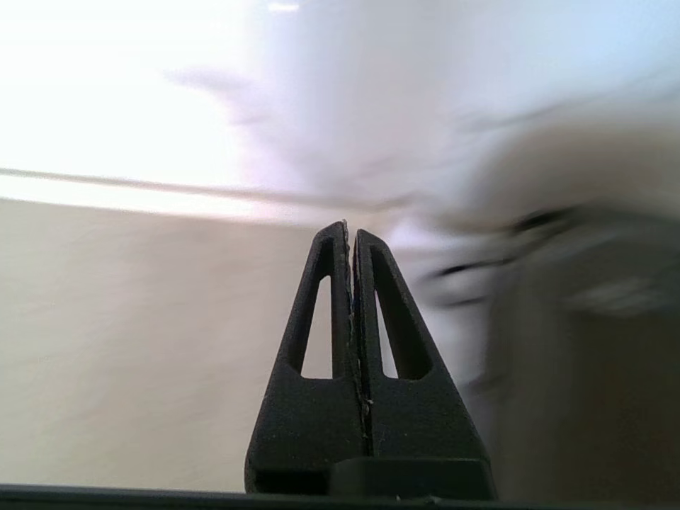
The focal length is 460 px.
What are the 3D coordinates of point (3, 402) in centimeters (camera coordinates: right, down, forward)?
(-33.3, 14.7, 42.3)

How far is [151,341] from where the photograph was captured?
481 mm

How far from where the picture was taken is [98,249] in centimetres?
51.9

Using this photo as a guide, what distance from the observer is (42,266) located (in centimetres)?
49.3

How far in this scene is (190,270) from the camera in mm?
533

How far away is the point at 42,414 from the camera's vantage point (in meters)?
0.427

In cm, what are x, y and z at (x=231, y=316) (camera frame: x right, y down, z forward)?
(-12.4, 7.0, 51.6)

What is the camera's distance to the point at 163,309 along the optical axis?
1.650 feet

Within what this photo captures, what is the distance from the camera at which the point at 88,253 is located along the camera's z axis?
0.514 metres

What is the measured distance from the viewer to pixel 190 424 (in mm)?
453

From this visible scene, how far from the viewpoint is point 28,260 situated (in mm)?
494
